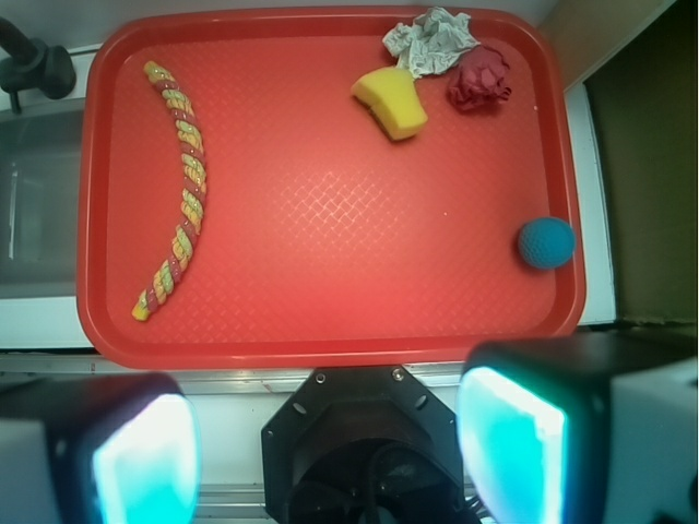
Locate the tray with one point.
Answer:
[328, 317]

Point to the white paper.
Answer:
(430, 40)

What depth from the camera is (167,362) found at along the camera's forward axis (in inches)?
11.08
